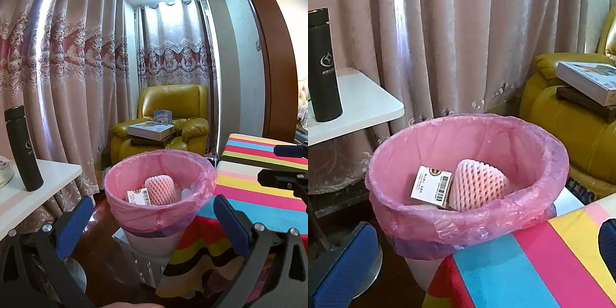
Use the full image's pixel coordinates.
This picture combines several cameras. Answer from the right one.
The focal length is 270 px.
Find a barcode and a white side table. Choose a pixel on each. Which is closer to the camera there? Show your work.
Barcode: at (440, 188), depth ≈ 38.0 cm
White side table: at (364, 103), depth ≈ 58.0 cm
Compare the depths: 38.0 < 58.0
Closer to the camera: barcode
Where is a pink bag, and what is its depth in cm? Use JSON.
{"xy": [469, 219], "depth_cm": 24.4}
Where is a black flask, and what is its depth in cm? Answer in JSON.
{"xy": [320, 66], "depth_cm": 43.2}
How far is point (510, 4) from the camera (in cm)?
121.4
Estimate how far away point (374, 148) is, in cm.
119.5
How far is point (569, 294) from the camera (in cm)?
20.6
